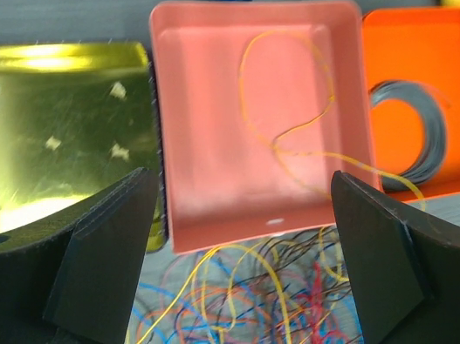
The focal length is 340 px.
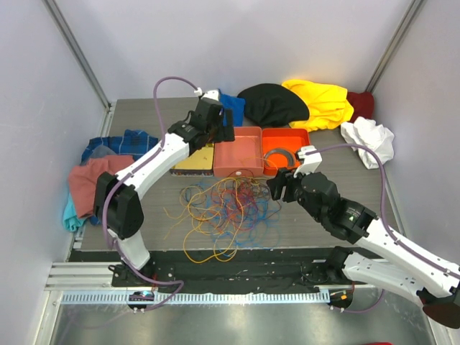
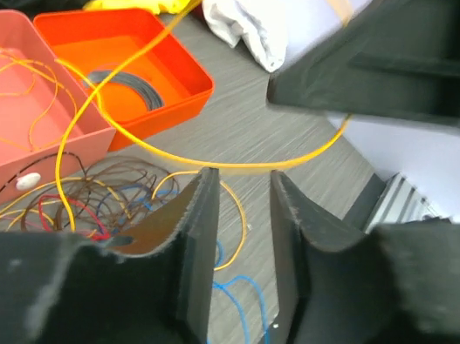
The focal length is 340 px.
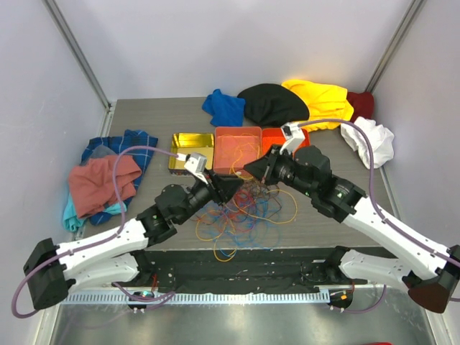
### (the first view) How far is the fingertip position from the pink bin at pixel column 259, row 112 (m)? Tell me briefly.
My estimate: 0.200 m.

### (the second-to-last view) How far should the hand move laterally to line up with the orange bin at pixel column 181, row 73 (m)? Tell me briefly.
Roughly 0.106 m left.

